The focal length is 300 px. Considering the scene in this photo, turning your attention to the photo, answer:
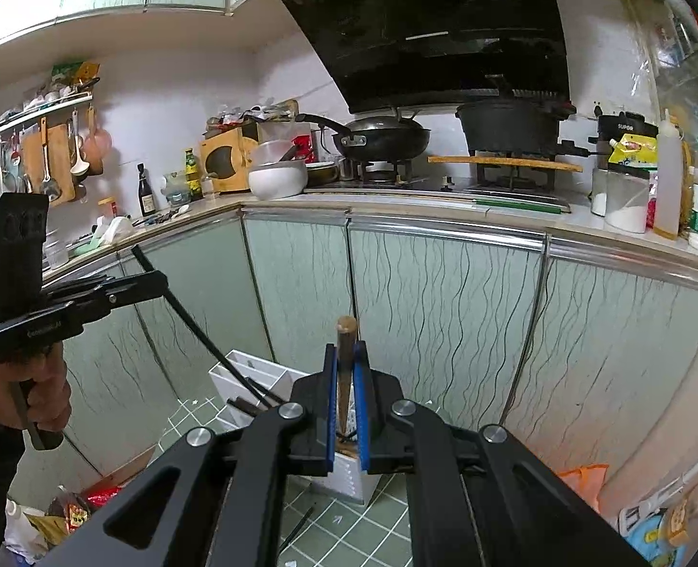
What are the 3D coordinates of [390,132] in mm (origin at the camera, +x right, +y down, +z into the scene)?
(121, -430, 762)

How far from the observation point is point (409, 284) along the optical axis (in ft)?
2.174

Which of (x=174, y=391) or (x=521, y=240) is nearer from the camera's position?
(x=521, y=240)

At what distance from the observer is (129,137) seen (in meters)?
0.949

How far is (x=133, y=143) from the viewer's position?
974 mm

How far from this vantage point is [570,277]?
1.368 ft

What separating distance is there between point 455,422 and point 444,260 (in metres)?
0.470

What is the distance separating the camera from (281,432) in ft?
0.230

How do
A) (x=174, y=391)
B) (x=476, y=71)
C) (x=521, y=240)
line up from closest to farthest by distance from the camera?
1. (x=521, y=240)
2. (x=476, y=71)
3. (x=174, y=391)

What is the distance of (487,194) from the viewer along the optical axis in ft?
1.923

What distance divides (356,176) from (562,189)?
720mm

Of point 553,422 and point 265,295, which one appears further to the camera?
point 265,295

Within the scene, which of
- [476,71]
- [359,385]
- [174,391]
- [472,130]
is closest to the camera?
[359,385]

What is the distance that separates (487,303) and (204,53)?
1754mm

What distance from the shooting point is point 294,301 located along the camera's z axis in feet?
3.140

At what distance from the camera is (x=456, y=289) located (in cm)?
59.2

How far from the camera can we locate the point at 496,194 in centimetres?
59.9

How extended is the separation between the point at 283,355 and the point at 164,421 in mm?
554

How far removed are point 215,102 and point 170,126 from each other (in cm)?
29.1

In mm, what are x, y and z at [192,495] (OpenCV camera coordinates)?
(-34, 47, 46)

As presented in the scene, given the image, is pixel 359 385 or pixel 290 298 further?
pixel 290 298

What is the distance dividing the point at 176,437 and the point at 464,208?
712mm

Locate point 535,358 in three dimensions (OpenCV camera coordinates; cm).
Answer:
(38.9, 15.6, 51.0)
